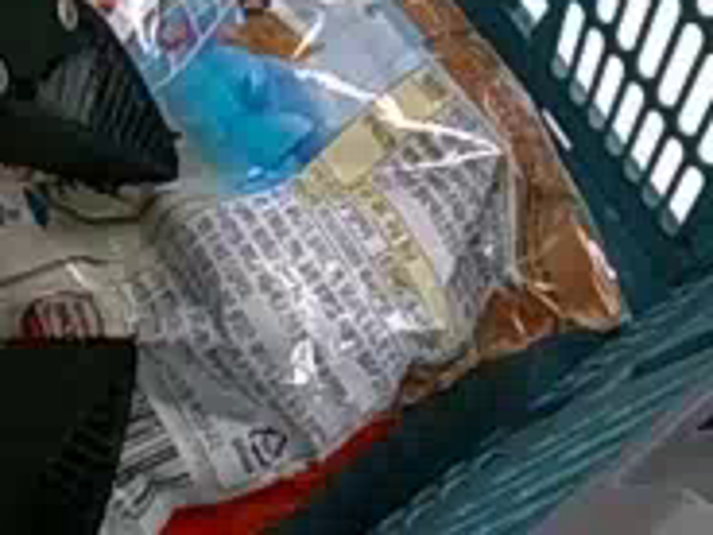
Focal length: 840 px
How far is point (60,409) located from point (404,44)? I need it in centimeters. approx. 13.5 centimeters
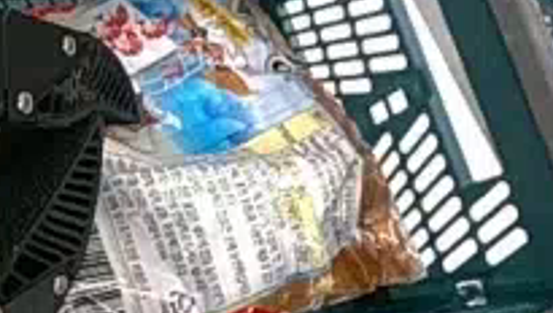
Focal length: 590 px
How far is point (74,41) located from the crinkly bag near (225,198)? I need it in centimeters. approx. 9.2 centimeters
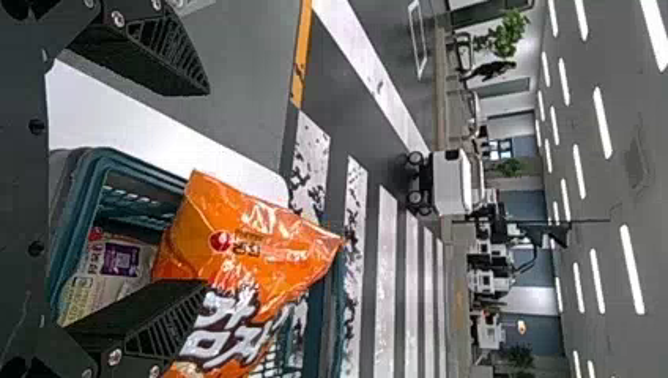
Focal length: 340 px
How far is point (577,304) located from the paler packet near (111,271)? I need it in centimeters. approx. 1116.7 centimeters
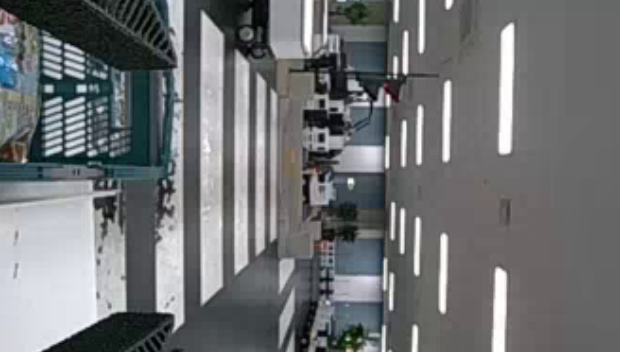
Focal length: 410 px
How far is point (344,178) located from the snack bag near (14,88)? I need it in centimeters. approx. 1308.1 centimeters
